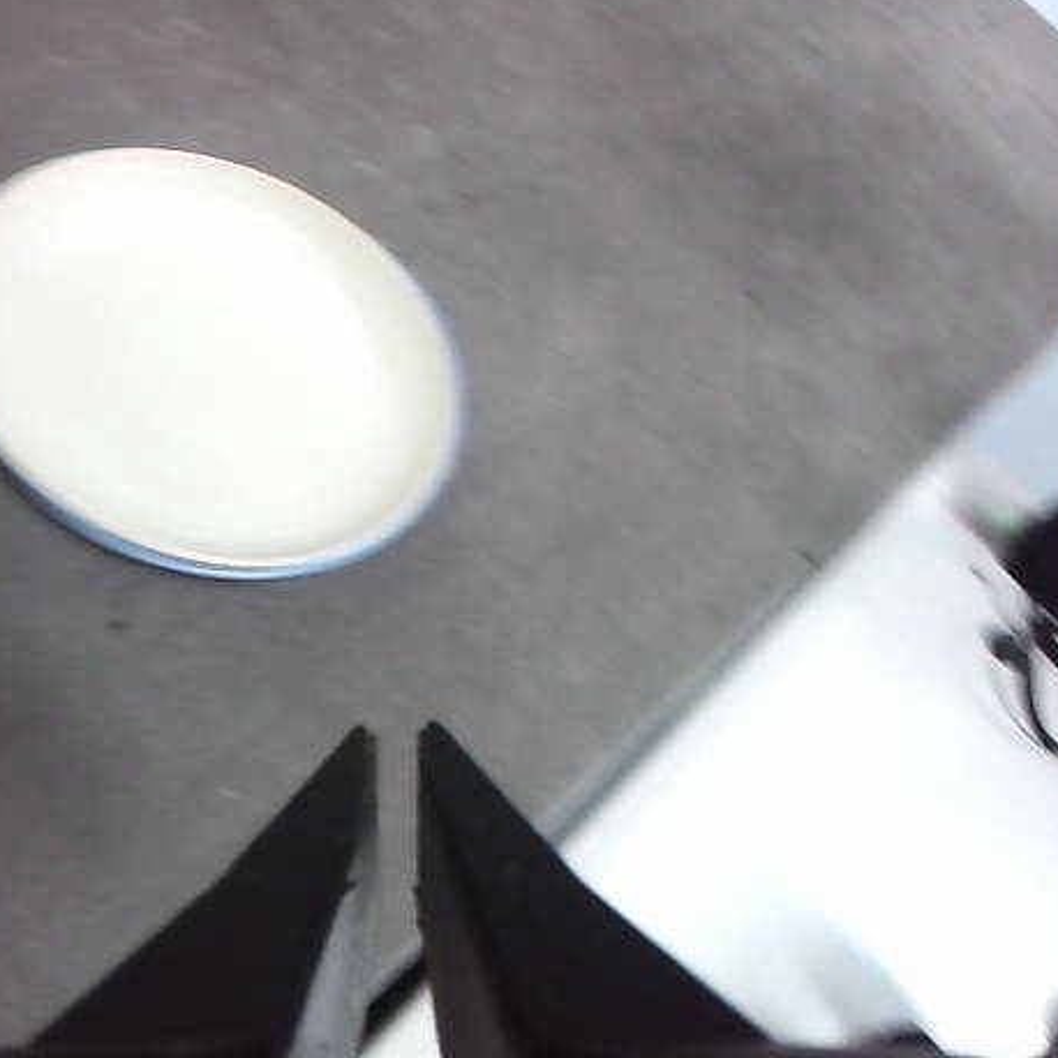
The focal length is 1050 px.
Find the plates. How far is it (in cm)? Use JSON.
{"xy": [199, 363], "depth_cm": 44.4}
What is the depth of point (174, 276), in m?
0.461
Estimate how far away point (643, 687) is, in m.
0.436
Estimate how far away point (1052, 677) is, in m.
0.499
